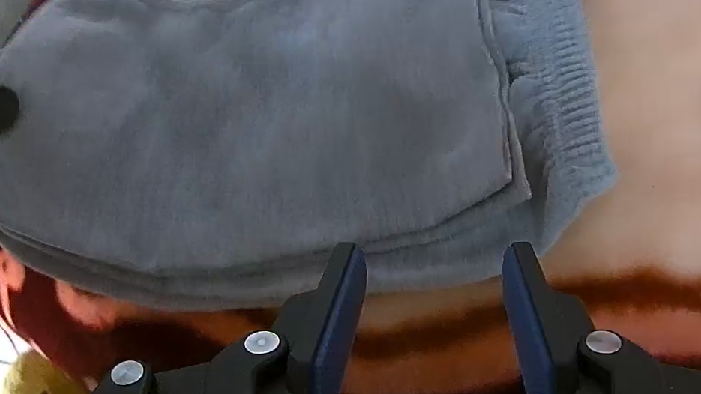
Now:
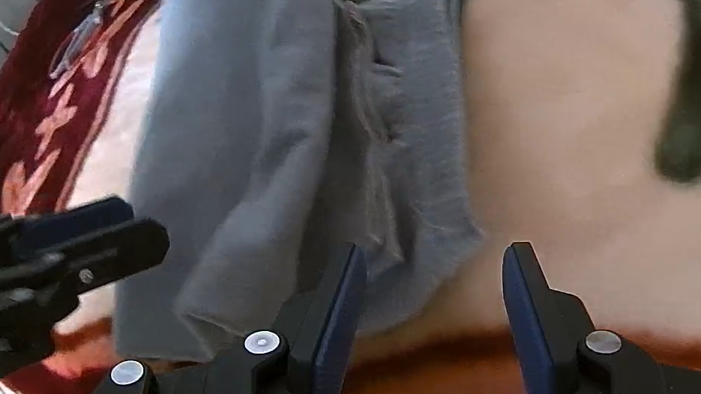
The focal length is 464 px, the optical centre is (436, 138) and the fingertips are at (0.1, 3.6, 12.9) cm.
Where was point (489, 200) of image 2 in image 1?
[617, 141]
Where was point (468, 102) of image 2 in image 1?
[590, 46]
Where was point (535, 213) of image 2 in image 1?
[658, 157]
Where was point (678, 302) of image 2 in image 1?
out of view
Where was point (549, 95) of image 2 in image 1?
[667, 47]
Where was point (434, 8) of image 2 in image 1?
out of view
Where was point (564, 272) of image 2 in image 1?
[681, 216]
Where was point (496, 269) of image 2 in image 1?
[623, 210]
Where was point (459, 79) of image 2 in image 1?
[585, 23]
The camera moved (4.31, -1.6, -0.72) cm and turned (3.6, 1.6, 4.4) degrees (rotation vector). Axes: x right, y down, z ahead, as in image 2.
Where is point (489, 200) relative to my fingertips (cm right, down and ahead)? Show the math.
In image 1: (617, 141)
Lens distortion: small
Without the rotation = (617, 141) rotated by (-3.6, -1.6, -4.4) degrees = (603, 157)
Parallax in x = 603 − 489 = 114 px
Pixels from centre = 603 − 436 = 167 px
Depth = (focal length × move right − pixels from centre × move ahead) ÷ parallax = (464 × 4.31 − 167 × (-0.72)) ÷ 114 = (1999.84 − (-120.24)) ÷ 114 = 2120.08 ÷ 114 = 18.6 cm
Right of the camera = (x − centre x) × depth ÷ focal length = (489 − 436) × 18.6 ÷ 464 = 2.1 cm
Down from the camera = (y − centre y) × depth ÷ focal length = (200 − 138) × 18.6 ÷ 464 = 2.5 cm
Offset = (right, down, depth) − fingertips = (2.1, 2.5, 18.6) − (0.1, 3.6, 12.9) = (2.0, -1.1, 5.7) cm
Between the fingers? no
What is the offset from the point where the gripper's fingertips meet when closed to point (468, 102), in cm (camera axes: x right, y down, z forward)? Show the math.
In image 1: (590, 46)
Lens distortion: small
Without the rotation = (590, 46) rotated by (-3.6, -1.6, -4.4) degrees = (568, 66)
Parallax in x = 568 − 468 = 100 px
Pixels from centre = 568 − 436 = 132 px
Depth = (focal length × move right − pixels from centre × move ahead) ÷ parallax = (464 × 4.31 − 132 × (-0.72)) ÷ 100 = (1999.84 − (-95.04)) ÷ 100 = 2094.88 ÷ 100 = 20.9 cm
Right of the camera = (x − centre x) × depth ÷ focal length = (468 − 436) × 20.9 ÷ 464 = 1.4 cm
Down from the camera = (y − centre y) × depth ÷ focal length = (102 − 138) × 20.9 ÷ 464 = -1.6 cm
Offset = (right, down, depth) − fingertips = (1.4, -1.6, 20.9) − (0.1, 3.6, 12.9) = (1.3, -5.2, 8.0) cm
Between the fingers? no
